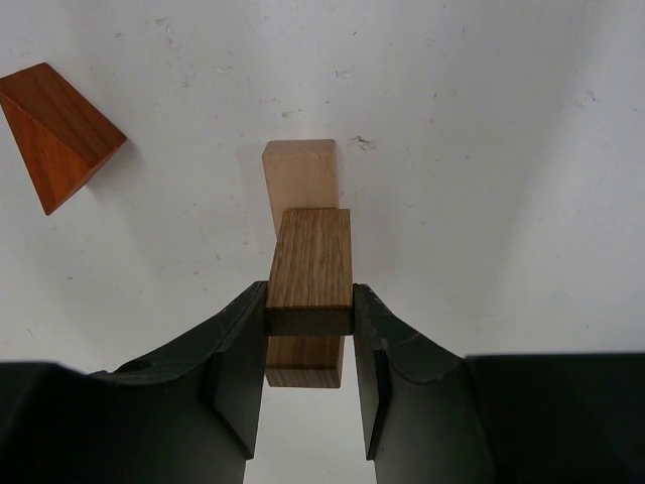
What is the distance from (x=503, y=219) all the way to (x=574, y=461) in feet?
0.566

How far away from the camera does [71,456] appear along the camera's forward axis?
0.129ft

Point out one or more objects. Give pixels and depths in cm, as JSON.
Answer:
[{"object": "brown wooden block", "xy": [312, 257], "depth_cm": 14.7}, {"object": "pale tan block", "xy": [299, 173], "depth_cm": 16.6}]

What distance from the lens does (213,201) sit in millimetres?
196

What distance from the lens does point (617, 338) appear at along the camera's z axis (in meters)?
0.228

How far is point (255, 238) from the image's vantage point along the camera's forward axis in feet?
0.683

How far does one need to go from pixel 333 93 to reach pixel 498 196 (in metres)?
0.087

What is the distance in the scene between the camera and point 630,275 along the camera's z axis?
19.9 cm

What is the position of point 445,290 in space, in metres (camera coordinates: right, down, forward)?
(0.066, 0.024, 0.217)

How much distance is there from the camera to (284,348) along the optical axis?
0.154 m

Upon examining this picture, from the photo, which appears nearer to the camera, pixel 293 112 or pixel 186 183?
pixel 293 112

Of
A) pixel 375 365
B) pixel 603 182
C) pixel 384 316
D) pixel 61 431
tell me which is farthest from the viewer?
pixel 603 182

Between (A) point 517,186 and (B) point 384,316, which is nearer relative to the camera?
(B) point 384,316

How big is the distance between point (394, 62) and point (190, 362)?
128 mm

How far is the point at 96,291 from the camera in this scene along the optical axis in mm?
249

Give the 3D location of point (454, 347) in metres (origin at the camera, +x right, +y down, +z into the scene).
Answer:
(0.081, 0.063, 0.247)

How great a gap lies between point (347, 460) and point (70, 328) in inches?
10.14

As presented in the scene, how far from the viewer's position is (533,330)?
9.05 inches
